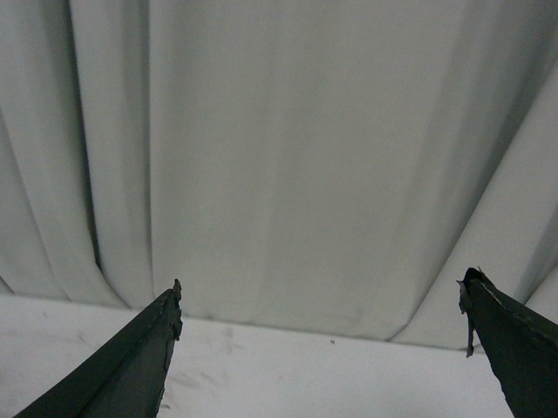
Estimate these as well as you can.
Input: Measure the straight-line distance from the surface at (255, 265) to the surface at (456, 224).
Output: about 23.6 cm
Input: Given 10 cm, is the surface at (227, 32) nearer the camera than that?
Output: no
Input: Tell me the distance from the viewpoint to the surface at (313, 265).
Output: about 42.1 cm
Input: Find the distance between the surface at (290, 263) and the camera.
Output: about 42.1 cm
Input: What depth does the camera see the surface at (456, 224) at?
Output: about 38.5 cm
